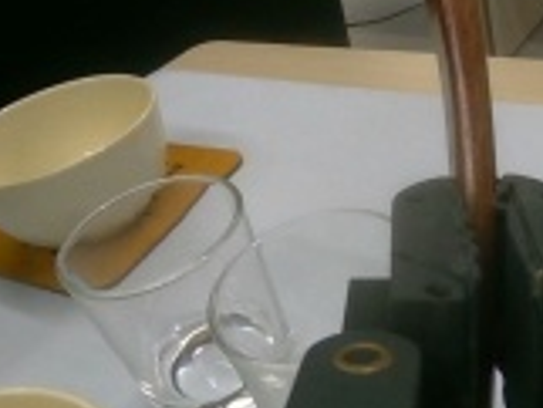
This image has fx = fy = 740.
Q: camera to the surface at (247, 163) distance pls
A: approximately 49.2cm
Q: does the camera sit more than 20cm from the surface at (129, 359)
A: yes
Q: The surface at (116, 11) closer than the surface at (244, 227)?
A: no
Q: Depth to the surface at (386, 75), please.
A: approximately 57.8cm
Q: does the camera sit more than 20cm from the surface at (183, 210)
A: yes
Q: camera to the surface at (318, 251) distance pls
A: approximately 27.4cm
